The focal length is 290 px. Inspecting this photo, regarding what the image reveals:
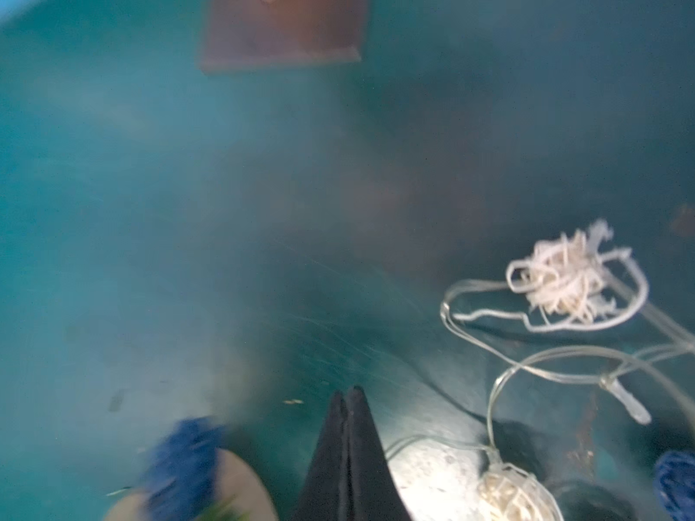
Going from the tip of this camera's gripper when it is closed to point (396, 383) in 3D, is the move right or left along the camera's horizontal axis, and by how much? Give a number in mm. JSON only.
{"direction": "right", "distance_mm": 26}

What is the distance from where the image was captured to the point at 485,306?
16.0 cm

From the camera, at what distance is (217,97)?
9.25 inches

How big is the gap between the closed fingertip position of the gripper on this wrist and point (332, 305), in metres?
0.097

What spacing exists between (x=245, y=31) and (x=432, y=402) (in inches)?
11.19

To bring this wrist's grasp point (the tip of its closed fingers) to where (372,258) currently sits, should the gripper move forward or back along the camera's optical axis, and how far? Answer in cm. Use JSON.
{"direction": "forward", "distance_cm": 8.6}

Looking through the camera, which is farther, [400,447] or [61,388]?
[61,388]

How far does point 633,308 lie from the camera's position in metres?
0.139

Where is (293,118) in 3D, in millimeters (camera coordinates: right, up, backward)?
(-39, 97, -208)

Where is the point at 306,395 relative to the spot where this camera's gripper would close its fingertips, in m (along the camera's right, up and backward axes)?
(-0.029, -0.035, -0.097)

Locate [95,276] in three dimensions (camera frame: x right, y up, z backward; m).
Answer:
(-0.249, -0.014, -0.281)

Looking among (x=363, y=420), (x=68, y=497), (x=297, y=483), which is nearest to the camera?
(x=363, y=420)

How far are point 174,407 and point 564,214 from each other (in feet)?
0.962

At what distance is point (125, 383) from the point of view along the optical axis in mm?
258

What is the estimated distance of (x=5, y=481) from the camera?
0.318 m

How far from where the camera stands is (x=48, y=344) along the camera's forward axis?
0.304 meters

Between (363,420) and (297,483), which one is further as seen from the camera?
(297,483)

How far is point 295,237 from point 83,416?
0.272m

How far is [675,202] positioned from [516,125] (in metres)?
0.075

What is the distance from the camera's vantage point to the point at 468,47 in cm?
16.7

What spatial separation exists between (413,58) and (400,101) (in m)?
0.026

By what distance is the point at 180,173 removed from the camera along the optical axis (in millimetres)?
246

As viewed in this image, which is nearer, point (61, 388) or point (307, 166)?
point (307, 166)

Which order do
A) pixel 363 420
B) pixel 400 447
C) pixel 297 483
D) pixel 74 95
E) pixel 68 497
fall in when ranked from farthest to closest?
1. pixel 74 95
2. pixel 68 497
3. pixel 297 483
4. pixel 400 447
5. pixel 363 420

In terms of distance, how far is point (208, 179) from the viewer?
23.5 cm

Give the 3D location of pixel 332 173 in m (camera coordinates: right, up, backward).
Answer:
(-0.011, 0.056, -0.195)

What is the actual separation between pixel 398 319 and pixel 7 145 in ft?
1.789
